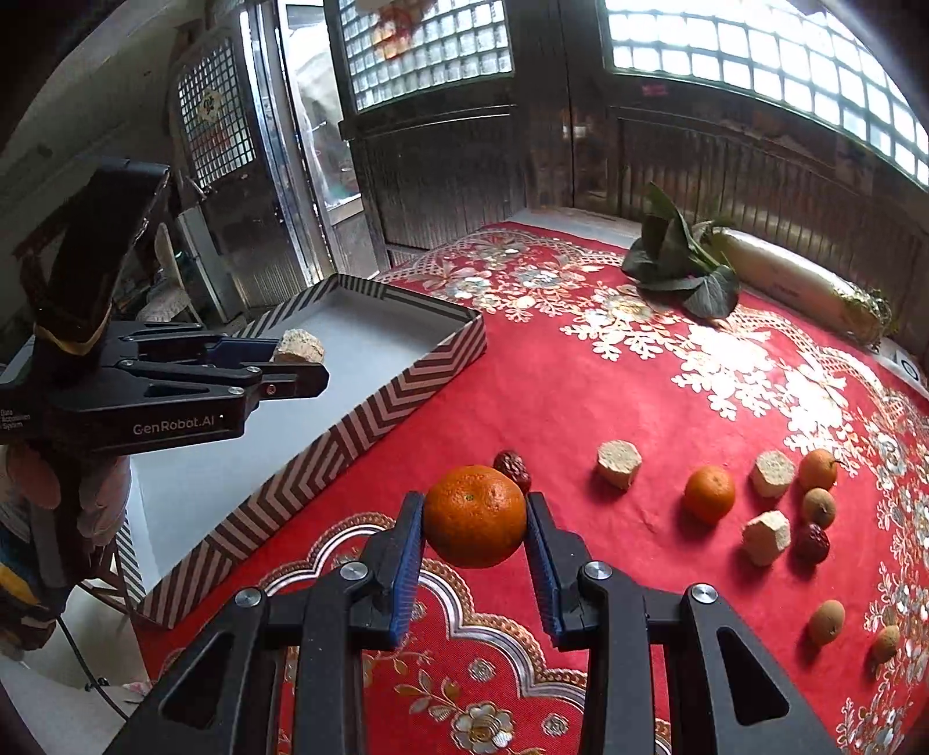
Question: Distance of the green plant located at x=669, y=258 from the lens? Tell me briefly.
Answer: Roughly 11.8 in.

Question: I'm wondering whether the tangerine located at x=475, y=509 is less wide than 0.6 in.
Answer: no

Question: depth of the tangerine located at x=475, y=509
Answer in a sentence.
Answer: The tangerine located at x=475, y=509 sits about 4.0 in away.

